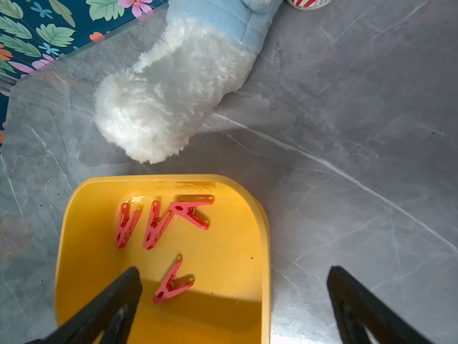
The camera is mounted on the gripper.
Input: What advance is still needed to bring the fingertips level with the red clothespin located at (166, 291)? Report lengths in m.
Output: 0.077 m
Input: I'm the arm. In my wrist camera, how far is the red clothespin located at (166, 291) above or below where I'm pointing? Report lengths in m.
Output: 0.132 m down
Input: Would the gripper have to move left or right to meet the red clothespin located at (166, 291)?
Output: Left
